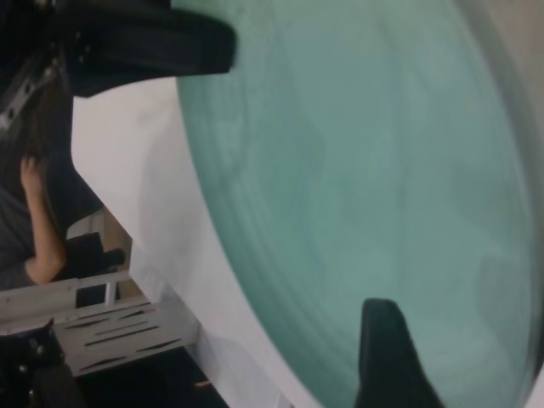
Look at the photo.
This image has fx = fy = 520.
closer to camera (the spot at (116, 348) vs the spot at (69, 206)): the spot at (116, 348)
